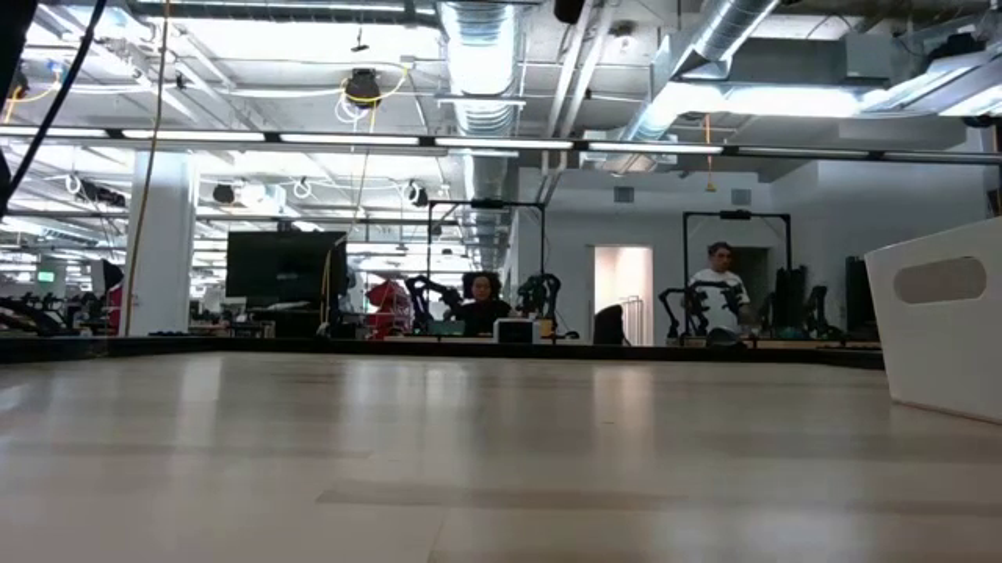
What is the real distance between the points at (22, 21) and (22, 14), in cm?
0.5
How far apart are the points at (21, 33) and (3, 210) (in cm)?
13.7
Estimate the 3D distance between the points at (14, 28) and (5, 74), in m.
0.035
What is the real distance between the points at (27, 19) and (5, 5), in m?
0.016
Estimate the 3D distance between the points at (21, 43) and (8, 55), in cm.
1.4
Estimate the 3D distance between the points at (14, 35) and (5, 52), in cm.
1.6
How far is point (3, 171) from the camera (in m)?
0.391
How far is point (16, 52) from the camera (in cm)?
39.5
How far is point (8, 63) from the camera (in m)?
0.391
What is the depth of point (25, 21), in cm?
39.6
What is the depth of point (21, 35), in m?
0.395
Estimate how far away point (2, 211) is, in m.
0.396
